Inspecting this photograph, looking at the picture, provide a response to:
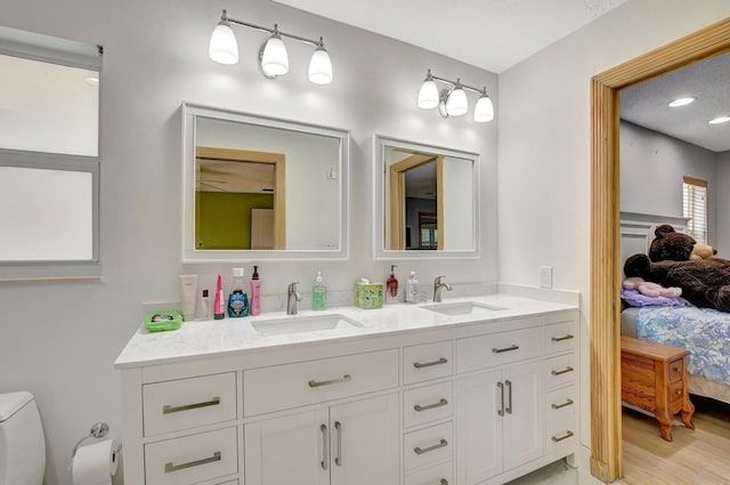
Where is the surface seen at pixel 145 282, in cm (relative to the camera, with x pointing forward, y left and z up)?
(149, 94, -17)

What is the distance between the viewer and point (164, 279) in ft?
5.00

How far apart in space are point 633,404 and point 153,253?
3062 millimetres

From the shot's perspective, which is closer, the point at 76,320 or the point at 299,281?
the point at 76,320

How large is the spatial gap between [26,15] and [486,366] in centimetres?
236

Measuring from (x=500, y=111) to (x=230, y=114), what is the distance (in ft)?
5.87

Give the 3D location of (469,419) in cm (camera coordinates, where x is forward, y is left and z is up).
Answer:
(154, -46, -78)

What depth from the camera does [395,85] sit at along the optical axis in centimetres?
207

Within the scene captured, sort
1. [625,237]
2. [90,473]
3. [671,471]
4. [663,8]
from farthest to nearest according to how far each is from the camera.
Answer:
[625,237], [671,471], [663,8], [90,473]

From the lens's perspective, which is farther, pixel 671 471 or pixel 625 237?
pixel 625 237

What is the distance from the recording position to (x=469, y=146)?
233 centimetres

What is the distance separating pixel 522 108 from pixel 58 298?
2625 mm

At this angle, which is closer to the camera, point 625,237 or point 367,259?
point 367,259

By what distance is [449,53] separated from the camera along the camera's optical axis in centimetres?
219

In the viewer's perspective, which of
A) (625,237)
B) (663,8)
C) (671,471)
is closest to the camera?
(663,8)

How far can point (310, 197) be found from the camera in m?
1.80

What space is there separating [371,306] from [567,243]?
118cm

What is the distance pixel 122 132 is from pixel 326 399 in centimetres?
137

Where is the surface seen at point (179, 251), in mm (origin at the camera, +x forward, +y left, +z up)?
(1550, 823, -41)

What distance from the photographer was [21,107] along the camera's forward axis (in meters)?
1.37

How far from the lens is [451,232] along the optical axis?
2223 millimetres

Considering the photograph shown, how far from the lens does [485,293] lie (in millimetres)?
2340

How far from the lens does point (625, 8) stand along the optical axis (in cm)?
172
